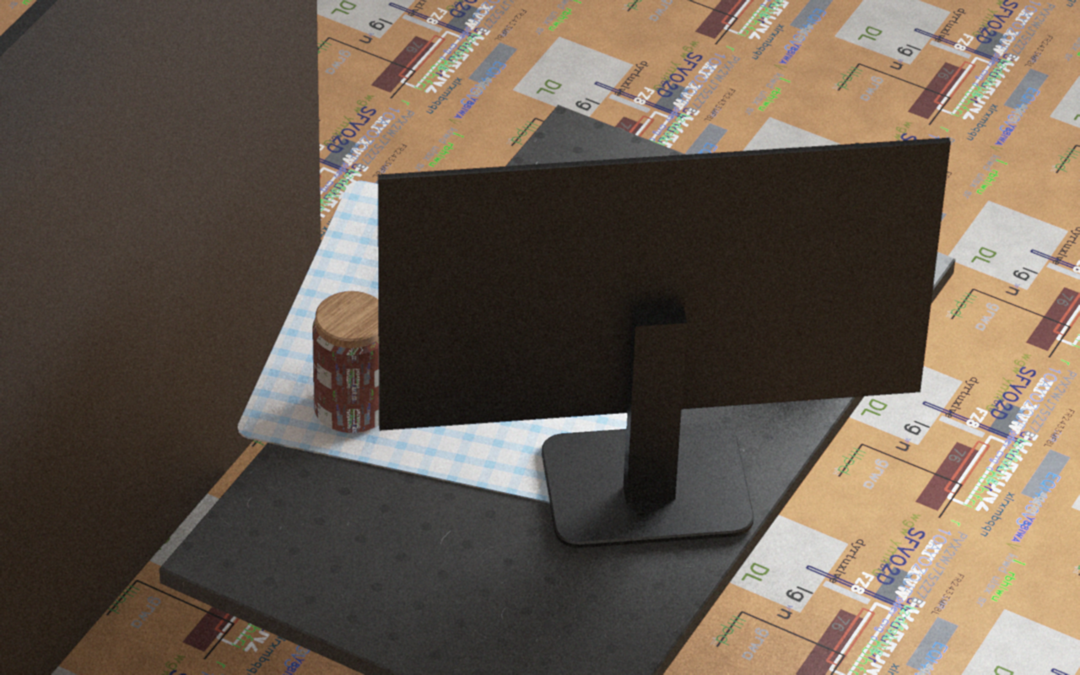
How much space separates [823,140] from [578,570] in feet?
5.20

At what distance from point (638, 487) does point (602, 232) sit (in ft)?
1.20

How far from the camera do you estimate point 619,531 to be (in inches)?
182.92

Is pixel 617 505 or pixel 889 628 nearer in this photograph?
pixel 617 505

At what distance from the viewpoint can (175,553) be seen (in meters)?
4.62

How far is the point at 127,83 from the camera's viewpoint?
16.105 feet

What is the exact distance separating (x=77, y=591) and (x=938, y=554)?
110.9 centimetres

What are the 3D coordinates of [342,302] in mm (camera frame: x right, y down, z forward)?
(-217, -39, 4694)

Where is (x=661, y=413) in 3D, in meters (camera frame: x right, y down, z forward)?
(0.130, 0.081, 4.584)

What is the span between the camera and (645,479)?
15.270 feet

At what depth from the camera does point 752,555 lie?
18.008 ft

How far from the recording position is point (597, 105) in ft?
20.04

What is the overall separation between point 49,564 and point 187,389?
315 mm

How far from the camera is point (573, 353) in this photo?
4.54 metres

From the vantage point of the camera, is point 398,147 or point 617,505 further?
point 398,147

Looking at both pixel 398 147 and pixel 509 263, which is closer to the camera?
pixel 509 263

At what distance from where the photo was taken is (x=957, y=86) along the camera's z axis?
615.8cm
